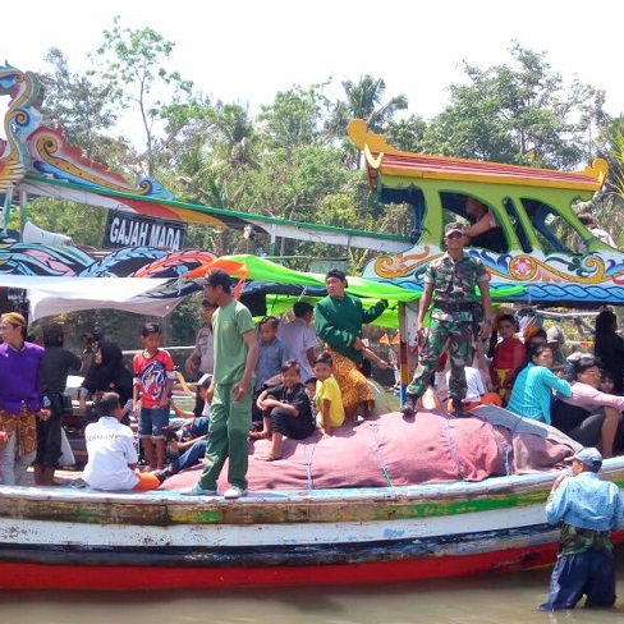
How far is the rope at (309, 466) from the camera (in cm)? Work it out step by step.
Edge pixels: (310, 443), (307, 488)
True size ≈ 33.4 cm
Size in pixels = √((310 − 307)² + (488 − 443)²) = 45 px
Focal length ≈ 1000 px
Depth = focal length × true size / size in pixels = 1000 × 33.4 / 45 = 742.2 cm
